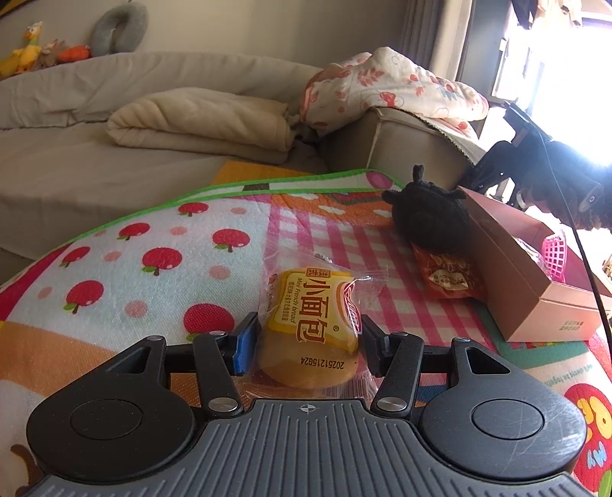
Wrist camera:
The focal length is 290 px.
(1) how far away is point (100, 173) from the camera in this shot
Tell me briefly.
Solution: It's roughly 44.9 centimetres from the lens.
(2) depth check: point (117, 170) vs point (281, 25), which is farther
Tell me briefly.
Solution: My answer is point (281, 25).
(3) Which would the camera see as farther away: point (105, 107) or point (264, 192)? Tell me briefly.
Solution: Point (105, 107) is farther.
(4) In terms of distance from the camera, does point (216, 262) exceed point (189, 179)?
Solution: no
